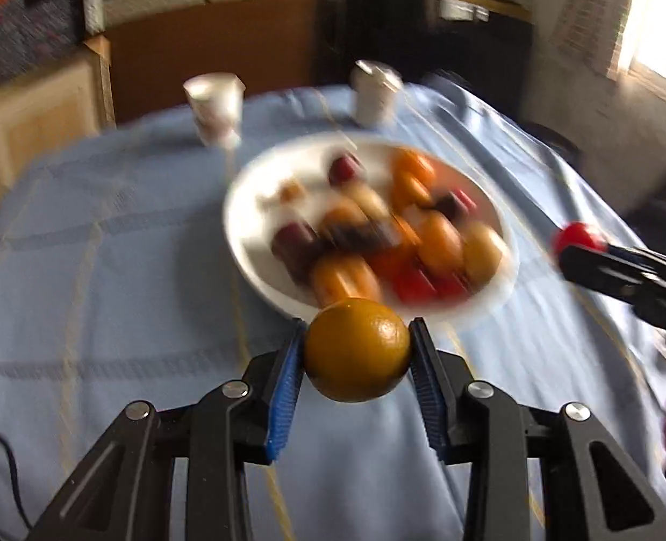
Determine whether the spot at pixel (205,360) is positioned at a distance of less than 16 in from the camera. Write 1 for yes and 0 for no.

1

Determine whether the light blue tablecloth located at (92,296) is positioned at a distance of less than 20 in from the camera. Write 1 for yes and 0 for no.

1

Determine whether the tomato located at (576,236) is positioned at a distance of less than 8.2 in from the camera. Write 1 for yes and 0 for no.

1

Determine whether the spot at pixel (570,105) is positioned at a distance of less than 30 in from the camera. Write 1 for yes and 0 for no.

0

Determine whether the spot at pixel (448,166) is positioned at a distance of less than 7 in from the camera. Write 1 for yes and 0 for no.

0

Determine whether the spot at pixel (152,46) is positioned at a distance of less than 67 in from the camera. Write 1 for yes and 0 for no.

1

